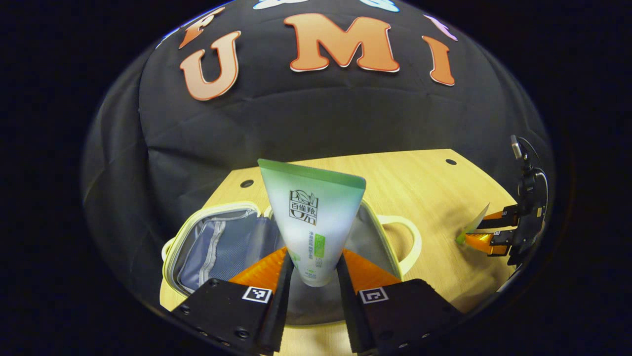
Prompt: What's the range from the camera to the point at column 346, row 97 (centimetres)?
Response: 46.2 centimetres.

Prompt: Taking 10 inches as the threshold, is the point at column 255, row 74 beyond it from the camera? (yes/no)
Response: Yes.

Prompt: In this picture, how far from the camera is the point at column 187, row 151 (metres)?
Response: 0.569 metres.

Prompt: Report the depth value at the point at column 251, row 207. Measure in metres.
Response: 0.333 metres.

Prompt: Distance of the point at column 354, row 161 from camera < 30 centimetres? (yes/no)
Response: No.

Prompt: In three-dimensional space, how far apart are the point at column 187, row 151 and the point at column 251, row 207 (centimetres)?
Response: 58.1 centimetres.

